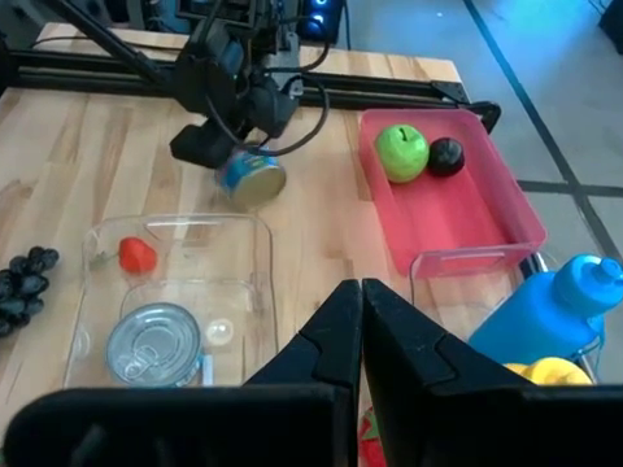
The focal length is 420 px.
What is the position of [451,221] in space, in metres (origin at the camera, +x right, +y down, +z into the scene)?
(0.198, -0.018, 0.590)

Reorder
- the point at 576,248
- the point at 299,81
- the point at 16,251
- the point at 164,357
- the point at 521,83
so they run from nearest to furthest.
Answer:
the point at 164,357, the point at 16,251, the point at 299,81, the point at 576,248, the point at 521,83

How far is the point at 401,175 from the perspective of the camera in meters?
0.584

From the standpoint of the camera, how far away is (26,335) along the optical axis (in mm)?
431

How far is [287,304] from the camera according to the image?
487mm

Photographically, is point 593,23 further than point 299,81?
Yes

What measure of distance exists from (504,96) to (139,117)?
7.702 ft

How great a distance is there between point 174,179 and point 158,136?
0.091 m

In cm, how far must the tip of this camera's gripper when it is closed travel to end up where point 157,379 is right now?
34.0

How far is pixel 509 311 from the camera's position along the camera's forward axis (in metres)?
0.395

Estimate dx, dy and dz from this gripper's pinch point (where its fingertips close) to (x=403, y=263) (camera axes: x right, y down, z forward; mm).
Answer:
(99, 20, 412)

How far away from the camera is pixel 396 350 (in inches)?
2.86

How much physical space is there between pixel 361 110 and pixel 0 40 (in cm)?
53.4

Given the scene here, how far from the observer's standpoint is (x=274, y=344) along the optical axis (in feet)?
1.500

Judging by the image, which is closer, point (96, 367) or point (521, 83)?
point (96, 367)

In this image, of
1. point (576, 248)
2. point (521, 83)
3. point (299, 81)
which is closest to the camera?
point (299, 81)

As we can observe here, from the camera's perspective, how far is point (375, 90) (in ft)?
2.432

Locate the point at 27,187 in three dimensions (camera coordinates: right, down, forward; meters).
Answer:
(-0.354, -0.058, 0.538)

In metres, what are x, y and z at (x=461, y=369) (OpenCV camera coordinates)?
(0.022, 0.020, 0.062)

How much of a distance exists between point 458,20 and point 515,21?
1.610ft

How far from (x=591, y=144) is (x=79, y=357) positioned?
260.5 cm

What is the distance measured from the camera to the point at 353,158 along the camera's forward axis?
64.7 centimetres

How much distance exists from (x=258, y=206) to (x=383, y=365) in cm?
49.6

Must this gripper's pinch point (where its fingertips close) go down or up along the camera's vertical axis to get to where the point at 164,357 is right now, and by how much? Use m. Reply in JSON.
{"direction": "down", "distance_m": 0.098}

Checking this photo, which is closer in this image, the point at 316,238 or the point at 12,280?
the point at 12,280

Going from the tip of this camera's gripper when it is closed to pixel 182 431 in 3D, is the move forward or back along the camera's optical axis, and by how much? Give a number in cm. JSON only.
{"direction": "back", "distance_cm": 7.4}

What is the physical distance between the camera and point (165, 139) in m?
0.621
